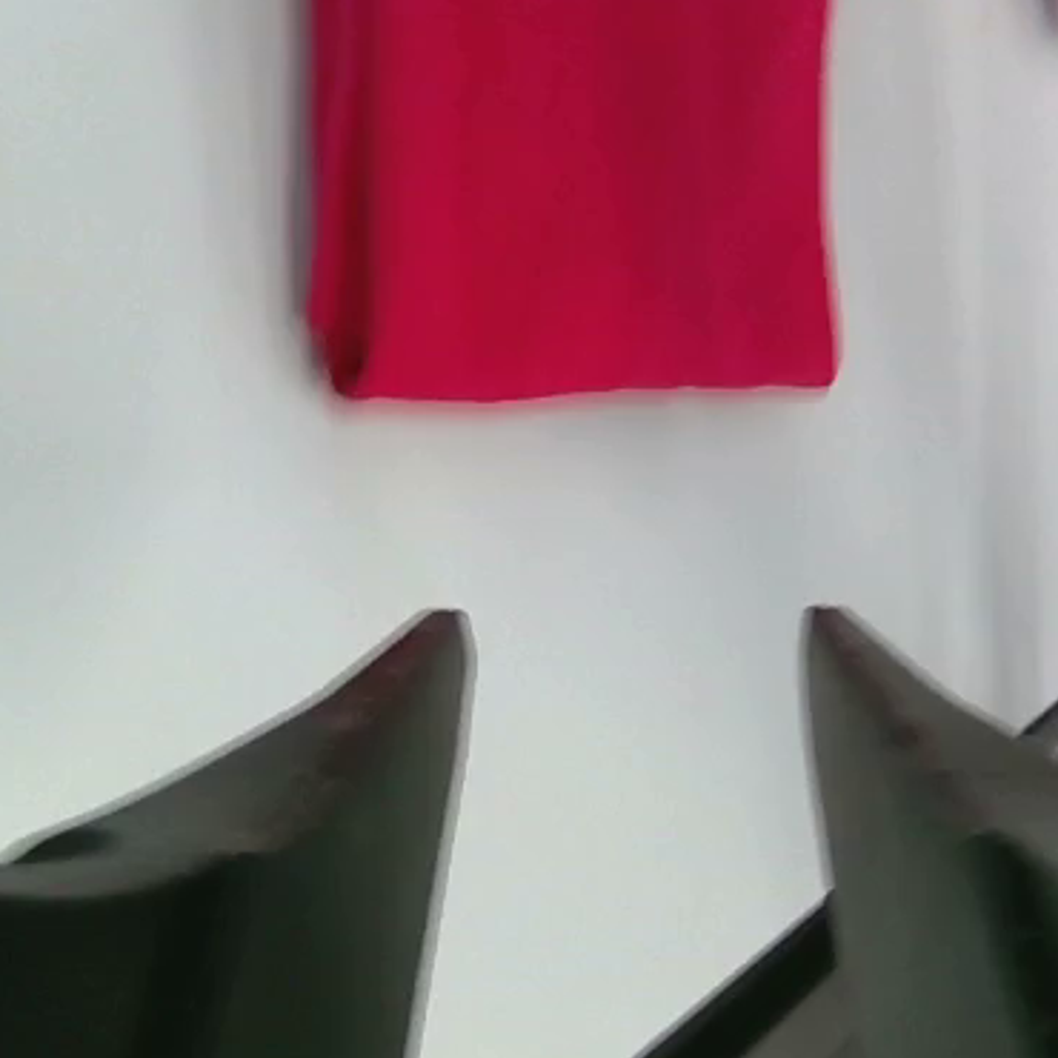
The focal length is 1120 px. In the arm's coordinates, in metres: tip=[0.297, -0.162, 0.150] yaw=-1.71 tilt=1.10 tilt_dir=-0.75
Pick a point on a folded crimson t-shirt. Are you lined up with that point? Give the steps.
Folded crimson t-shirt: at (567, 95)
Where the gripper would land if lowered vertically: (141, 557)
Offset right in the image ≈ 0.110 m
Offset up in the image ≈ 0.118 m
Image right, in the arm's axes = (cos(yaw), sin(yaw)) = (cos(-1.71), sin(-1.71)) = (-0.139, -0.990)
Image up, in the arm's axes = (-sin(yaw), cos(yaw)) = (0.990, -0.139)
Move = offset right × image right + offset up × image up = 0.110 × (-0.139, -0.990) + 0.118 × (0.990, -0.139) = (0.102, -0.125) m
New position = tip + move = (0.297, -0.162) + (0.102, -0.125) = (0.399, -0.287) m
Distance to move = √(0.102² + (-0.125)²) = 0.161 m
Lined up (within 0.02 m)? 0.161 ≥ 0.02, so no
